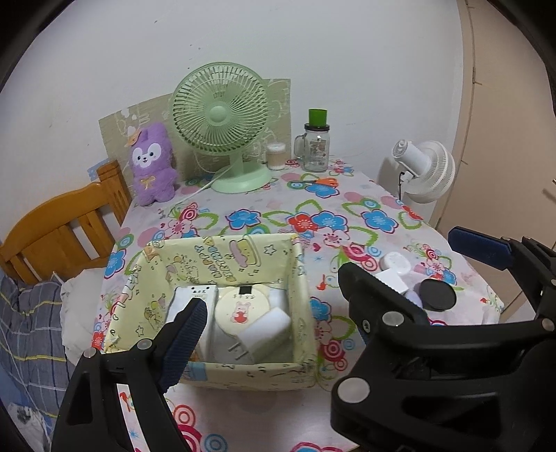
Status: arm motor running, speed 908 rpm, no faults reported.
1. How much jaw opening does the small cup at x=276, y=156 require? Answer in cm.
7 centimeters, roughly.
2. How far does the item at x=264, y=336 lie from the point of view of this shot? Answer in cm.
Approximately 20 centimeters.
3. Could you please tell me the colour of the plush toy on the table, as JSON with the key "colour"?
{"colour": "purple"}
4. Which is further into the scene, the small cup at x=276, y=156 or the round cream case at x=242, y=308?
The small cup lies farther out.
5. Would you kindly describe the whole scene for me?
A table with a colourful floral cover stands against a pale wall, holding an open patterned box with white items inside, a green fan, a plush toy and a jar with a green lid. A wooden chair is on the left, and a smaller white fan is on the right. Black gripper parts show at the edges of the view.
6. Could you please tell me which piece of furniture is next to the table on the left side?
A wooden chair
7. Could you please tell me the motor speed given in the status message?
908 rpm
